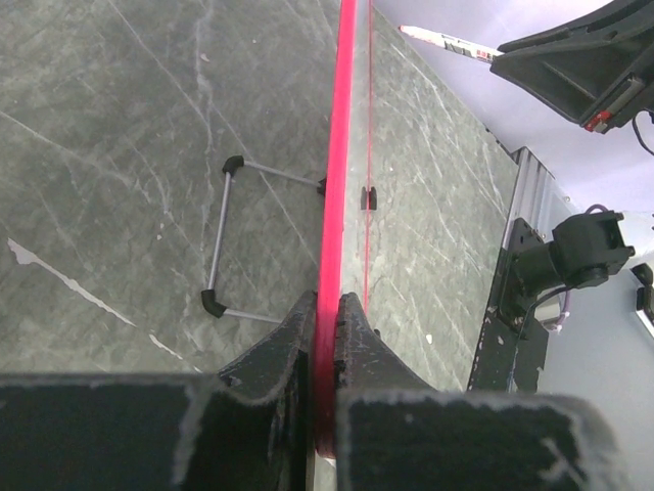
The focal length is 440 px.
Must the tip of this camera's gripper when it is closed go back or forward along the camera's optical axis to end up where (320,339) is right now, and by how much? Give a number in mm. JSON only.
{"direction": "back", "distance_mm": 40}

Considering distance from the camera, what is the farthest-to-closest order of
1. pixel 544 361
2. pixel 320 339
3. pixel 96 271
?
1. pixel 544 361
2. pixel 96 271
3. pixel 320 339

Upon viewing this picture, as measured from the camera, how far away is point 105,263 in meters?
0.335

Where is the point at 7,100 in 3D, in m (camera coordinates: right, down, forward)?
(-0.237, -0.107, 0.338)

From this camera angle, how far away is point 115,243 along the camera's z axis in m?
0.344

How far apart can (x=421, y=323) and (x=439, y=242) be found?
0.121 meters

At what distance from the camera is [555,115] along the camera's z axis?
0.746 metres

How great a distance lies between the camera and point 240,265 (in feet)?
1.302

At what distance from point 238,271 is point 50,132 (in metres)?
0.179

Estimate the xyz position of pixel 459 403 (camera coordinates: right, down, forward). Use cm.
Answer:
(1.0, 1.2, 3.3)

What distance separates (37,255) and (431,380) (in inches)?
15.02

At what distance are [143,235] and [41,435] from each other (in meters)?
0.349

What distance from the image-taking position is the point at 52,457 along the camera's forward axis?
32mm

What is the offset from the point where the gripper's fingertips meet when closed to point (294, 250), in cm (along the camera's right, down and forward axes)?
(-3.3, -1.4, 28.6)

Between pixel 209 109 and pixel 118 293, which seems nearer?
pixel 118 293

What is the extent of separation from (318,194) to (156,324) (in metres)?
0.217

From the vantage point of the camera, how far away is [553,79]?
1.054 feet

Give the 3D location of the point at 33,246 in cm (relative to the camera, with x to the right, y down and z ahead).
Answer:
(-20.3, 0.0, 31.4)

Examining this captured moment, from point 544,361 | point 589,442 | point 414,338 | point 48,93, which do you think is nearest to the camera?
point 589,442

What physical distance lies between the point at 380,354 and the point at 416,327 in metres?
0.414

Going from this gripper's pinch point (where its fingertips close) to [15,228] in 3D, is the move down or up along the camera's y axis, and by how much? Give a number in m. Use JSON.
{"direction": "up", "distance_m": 0.030}

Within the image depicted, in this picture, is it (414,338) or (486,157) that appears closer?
(414,338)

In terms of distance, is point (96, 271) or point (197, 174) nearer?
point (96, 271)

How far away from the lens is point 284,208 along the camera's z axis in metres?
0.446

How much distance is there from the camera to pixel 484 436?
3.1 cm

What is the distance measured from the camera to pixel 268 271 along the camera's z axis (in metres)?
0.411

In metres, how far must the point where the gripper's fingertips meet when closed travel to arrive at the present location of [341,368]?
0.062
